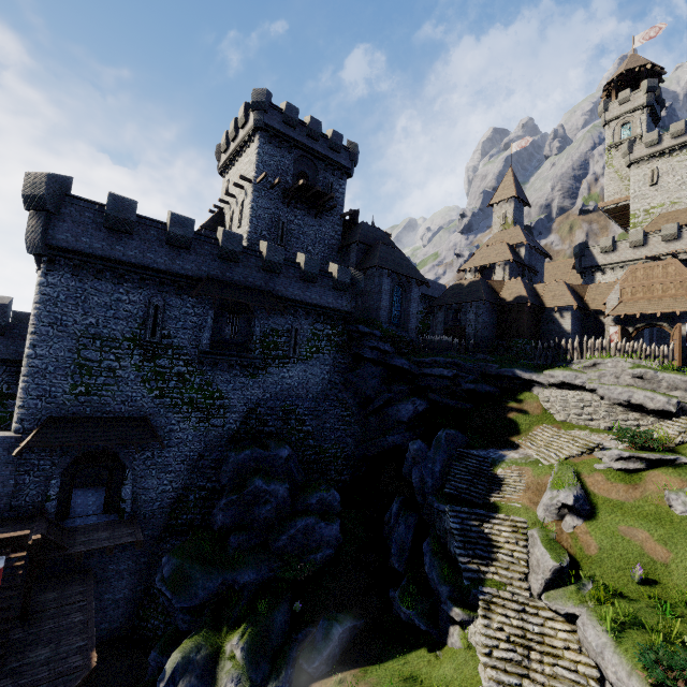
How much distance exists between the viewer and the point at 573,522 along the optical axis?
661 inches

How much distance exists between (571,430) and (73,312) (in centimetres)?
3188

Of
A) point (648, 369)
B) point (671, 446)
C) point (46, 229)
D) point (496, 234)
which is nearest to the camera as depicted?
point (46, 229)

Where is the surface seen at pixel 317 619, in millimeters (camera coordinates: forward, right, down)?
(17734, -1358, 14271)

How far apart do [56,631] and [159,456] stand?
8062 mm

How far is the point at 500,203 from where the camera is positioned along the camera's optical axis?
158 feet

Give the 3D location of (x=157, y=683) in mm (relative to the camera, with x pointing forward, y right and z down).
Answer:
(13766, -7464, 13615)

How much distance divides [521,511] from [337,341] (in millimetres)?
16579

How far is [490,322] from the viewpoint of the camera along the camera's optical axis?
36.1 metres

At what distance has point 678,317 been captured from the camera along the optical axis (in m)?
27.9

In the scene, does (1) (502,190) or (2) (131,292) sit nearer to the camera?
(2) (131,292)

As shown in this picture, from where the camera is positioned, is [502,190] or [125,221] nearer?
[125,221]

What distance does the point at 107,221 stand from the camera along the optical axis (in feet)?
59.5

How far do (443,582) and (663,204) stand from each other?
5554 cm

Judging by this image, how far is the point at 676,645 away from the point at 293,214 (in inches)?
1322

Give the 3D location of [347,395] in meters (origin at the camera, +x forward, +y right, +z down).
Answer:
(28.02, 0.31, 4.25)

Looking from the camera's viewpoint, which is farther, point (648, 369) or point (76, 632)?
point (648, 369)

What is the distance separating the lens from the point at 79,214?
1773cm

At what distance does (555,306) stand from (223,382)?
32.4 m

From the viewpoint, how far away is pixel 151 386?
19.9 metres

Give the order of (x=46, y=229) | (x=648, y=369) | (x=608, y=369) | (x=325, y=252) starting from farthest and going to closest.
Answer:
(x=325, y=252) > (x=608, y=369) > (x=648, y=369) > (x=46, y=229)

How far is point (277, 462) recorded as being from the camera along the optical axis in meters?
21.8

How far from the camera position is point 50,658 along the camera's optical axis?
12.6 meters
